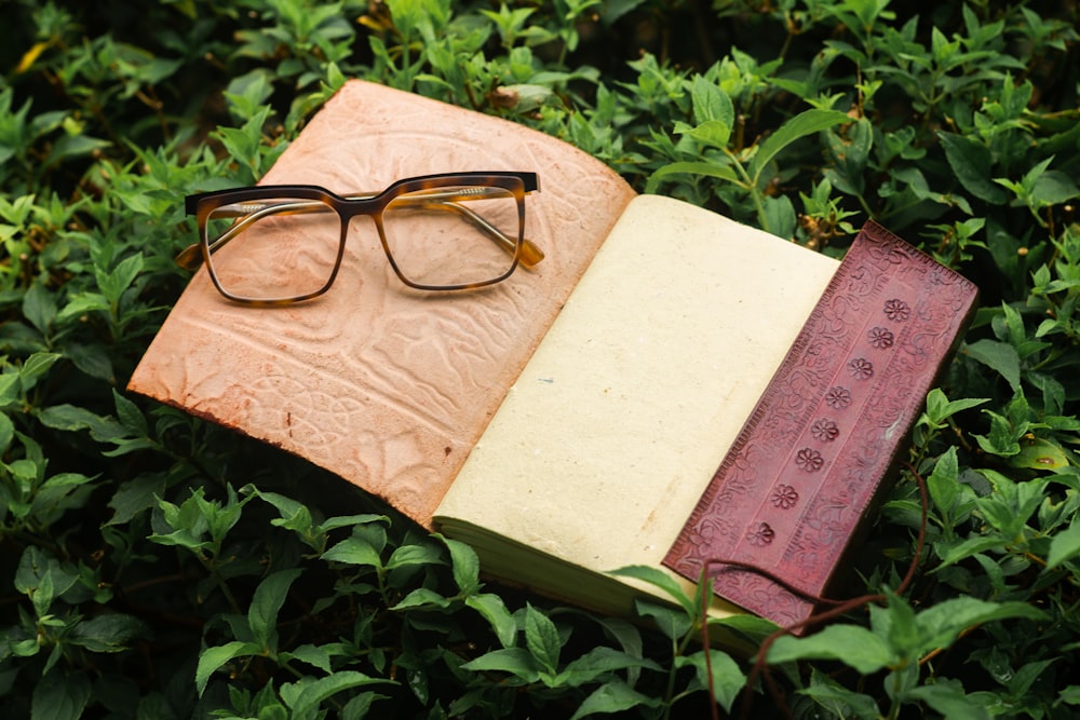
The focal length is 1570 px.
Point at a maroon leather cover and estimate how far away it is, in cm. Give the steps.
Position in the image: (826, 430)
Endpoints: (729, 598), (923, 255)
Apparent size = √((923 - 729)² + (598 - 255)²) = 394 px
Real size ≈ 14.9 cm
Distance = focal length · real size / apparent size = 1570 · 14.9 / 394 = 59.4 cm
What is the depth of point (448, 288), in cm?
63.7
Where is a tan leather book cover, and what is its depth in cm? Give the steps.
Position in the image: (375, 327)
Endpoints: (241, 431), (569, 146)
Apparent size = √((569 - 241)² + (431 - 146)²) = 435 px
Real size ≈ 17.3 cm
Distance = focal length · real size / apparent size = 1570 · 17.3 / 435 = 62.4 cm
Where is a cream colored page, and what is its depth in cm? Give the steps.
Position in the image: (639, 386)
Endpoints: (520, 539), (759, 231)
Apparent size = √((759 - 520)² + (539 - 231)²) = 390 px
Real size ≈ 15.1 cm
Distance = focal length · real size / apparent size = 1570 · 15.1 / 390 = 60.8 cm
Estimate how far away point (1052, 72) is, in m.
0.77
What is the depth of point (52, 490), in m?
0.65
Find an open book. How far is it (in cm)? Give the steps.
Position in the image: (512, 360)
Endpoints: (175, 308), (920, 405)
Apparent size = √((920 - 175)² + (405 - 308)²) = 751 px
Real size ≈ 29.5 cm
Distance = focal length · real size / apparent size = 1570 · 29.5 / 751 = 61.7 cm
